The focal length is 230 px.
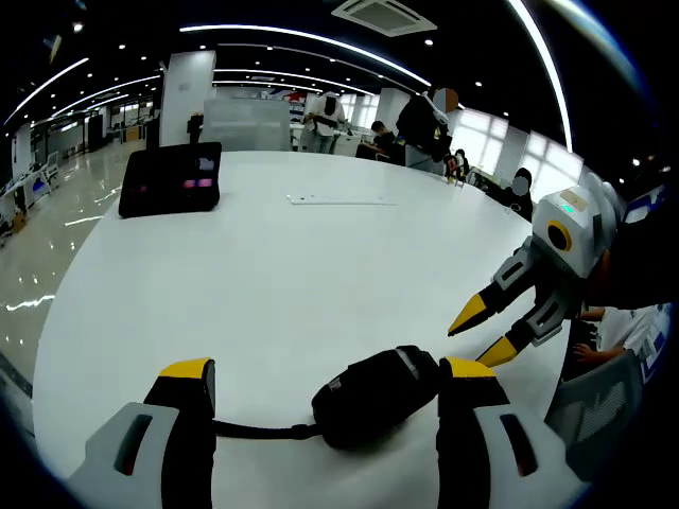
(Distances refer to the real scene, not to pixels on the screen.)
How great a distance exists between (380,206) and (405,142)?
3.636 ft

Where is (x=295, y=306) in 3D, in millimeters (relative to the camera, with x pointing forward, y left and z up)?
(243, 42, -54)

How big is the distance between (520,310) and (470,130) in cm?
669.2

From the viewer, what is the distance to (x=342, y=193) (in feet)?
1.888

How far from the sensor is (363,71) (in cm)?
448.2

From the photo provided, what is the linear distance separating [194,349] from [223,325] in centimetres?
4.1

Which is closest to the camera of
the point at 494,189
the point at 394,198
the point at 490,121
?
the point at 394,198

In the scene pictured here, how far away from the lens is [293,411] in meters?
0.149

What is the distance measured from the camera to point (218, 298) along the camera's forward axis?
0.226 m

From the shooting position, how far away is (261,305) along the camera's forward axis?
23.3cm

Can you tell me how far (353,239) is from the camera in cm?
39.3

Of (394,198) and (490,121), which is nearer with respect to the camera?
(394,198)

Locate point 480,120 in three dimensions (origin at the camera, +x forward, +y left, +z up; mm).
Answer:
(4294, -4006, 3777)

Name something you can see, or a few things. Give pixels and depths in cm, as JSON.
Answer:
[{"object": "black strap", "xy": [254, 431], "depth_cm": 12.3}, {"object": "tape measure", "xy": [377, 393], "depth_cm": 10.1}]

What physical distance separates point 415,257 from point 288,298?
9.70 inches

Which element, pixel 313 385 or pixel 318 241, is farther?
pixel 318 241

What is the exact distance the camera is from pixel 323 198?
1.690ft

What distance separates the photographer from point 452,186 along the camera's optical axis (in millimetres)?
1212
